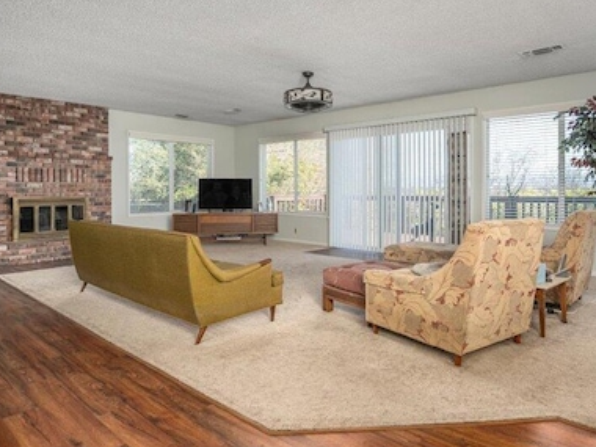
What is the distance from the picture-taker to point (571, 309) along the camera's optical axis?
3.75 metres

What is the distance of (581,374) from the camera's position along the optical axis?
2.53 m

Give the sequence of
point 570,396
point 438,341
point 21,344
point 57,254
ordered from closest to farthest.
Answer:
1. point 570,396
2. point 438,341
3. point 21,344
4. point 57,254

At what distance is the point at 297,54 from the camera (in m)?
4.29

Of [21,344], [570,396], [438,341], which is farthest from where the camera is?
[21,344]

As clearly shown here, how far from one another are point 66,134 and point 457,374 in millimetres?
6811

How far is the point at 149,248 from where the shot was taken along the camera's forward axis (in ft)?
10.9

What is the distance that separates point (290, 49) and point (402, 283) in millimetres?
2595

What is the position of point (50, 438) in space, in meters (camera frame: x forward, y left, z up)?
(2.05, 1.10, -0.95)

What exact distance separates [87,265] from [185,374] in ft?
7.54

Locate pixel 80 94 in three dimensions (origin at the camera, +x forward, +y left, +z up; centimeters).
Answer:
(634, 322, 194)

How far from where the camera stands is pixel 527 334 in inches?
125

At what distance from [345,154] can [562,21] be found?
14.7ft

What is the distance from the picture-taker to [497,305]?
2684mm

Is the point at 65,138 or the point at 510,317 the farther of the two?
the point at 65,138

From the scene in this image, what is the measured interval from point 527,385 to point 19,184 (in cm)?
693

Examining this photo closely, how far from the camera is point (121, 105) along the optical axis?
7.18 m

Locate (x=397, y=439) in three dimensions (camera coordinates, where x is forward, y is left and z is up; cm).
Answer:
(198, -45, -96)

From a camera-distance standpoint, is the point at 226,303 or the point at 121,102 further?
the point at 121,102

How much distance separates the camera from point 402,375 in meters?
2.57

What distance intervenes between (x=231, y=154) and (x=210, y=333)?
6.71 m

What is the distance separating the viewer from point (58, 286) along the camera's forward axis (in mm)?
4970
